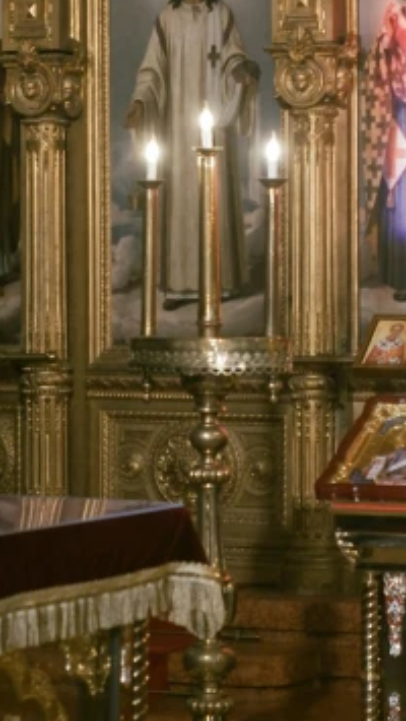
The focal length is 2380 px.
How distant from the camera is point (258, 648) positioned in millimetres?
10019

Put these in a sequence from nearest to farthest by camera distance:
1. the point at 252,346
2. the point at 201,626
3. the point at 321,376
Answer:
the point at 201,626
the point at 252,346
the point at 321,376

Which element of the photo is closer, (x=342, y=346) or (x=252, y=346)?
(x=252, y=346)

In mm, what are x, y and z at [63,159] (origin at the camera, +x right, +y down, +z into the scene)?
(-652, -941, 11147)

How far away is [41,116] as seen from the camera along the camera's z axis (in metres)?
11.1

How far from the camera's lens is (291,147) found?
1071 cm

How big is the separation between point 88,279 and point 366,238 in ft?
4.51

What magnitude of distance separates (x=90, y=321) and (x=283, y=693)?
2.29m

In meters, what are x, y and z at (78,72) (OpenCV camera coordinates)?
(-0.58, -1.35, 11.09)

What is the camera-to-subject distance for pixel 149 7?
11.1m

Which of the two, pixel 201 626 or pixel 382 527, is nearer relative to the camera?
pixel 201 626

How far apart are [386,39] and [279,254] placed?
284cm

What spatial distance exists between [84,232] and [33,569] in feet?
18.6

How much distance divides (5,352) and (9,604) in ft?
18.8

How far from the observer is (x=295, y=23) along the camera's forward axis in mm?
10612

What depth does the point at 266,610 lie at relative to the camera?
33.4 ft

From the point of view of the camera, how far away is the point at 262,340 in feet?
26.3

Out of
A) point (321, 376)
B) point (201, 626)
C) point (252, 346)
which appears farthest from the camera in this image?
point (321, 376)

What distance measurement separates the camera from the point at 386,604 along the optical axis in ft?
27.3

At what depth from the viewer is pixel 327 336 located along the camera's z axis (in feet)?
35.0

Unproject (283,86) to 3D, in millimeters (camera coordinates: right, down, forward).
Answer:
(358, -1225, 10611)

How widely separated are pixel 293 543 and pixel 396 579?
2.42m

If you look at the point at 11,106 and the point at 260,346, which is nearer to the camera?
the point at 260,346
